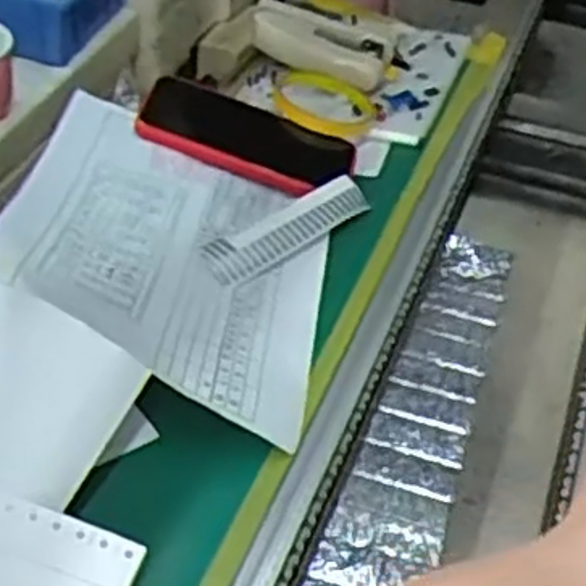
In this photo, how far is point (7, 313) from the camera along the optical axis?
20.51 inches

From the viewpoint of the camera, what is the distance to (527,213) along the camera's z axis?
951 millimetres

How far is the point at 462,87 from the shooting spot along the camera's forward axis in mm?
871

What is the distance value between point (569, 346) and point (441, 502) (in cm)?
21.6

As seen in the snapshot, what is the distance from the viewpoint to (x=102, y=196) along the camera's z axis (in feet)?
2.172

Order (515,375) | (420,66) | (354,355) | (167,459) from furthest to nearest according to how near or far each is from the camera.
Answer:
1. (420,66)
2. (515,375)
3. (354,355)
4. (167,459)

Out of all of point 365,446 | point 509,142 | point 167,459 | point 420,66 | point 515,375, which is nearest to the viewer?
point 167,459

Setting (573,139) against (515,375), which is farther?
(573,139)

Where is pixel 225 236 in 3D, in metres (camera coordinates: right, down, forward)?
(-0.045, -0.038, 0.668)

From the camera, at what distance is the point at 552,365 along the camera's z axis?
0.800 metres

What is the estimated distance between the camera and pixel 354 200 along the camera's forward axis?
2.373 feet

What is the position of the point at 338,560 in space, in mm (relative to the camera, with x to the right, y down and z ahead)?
(29, 168, 619)

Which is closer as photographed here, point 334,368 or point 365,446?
point 334,368

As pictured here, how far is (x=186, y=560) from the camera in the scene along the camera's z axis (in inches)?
19.25

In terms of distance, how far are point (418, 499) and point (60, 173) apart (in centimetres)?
32.5

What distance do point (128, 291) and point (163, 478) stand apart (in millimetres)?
120

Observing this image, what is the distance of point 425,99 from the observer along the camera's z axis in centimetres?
84.5

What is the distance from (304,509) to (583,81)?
844 millimetres

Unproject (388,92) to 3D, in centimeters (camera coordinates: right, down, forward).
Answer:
(7.8, -16.4, 84.3)

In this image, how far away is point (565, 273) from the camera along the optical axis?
0.892 metres

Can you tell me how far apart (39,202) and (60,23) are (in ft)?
0.702

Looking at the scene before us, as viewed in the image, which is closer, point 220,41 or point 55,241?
point 55,241

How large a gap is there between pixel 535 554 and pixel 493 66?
0.760m
